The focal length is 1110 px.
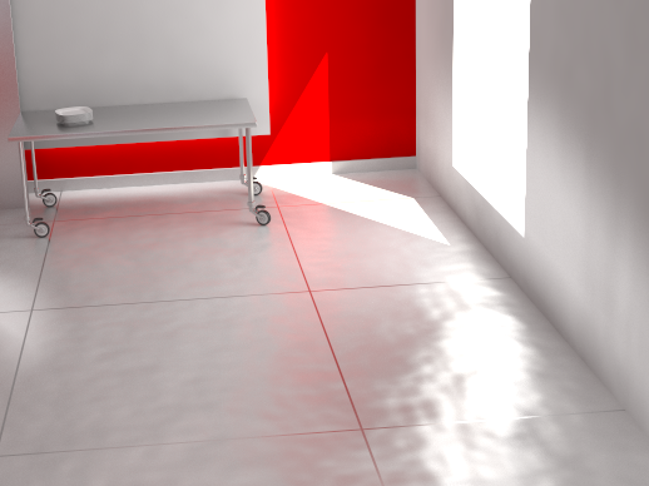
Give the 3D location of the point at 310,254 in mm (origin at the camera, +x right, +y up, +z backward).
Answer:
(-88, -68, -6608)

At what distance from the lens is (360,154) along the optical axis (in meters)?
8.18

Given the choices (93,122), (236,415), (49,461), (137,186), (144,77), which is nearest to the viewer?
(49,461)

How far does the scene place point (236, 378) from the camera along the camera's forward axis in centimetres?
512

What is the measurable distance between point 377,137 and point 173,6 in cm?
182

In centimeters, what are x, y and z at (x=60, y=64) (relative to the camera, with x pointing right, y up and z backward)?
(-178, 120, -732)

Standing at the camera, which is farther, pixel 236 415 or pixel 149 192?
pixel 149 192

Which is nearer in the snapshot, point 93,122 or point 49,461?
point 49,461

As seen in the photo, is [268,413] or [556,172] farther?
[556,172]

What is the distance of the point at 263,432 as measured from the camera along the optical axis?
15.3 feet

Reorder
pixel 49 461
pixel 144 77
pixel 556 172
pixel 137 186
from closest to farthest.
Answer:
pixel 49 461, pixel 556 172, pixel 144 77, pixel 137 186

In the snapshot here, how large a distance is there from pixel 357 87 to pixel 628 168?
3663 mm

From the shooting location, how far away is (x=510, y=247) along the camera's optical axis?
6192 mm

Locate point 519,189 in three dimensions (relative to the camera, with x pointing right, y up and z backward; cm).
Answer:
(115, 32, -674)

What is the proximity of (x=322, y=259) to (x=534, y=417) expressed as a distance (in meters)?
2.05

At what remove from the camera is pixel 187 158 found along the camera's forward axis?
26.2ft

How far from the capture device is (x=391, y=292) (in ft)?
19.9

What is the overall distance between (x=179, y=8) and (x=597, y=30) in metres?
3.40

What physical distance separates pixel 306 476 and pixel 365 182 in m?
3.87

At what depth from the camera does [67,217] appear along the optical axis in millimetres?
7345

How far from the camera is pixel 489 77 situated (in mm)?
7090

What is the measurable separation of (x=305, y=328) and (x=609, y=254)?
61.4 inches

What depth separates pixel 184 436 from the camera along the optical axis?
463 cm
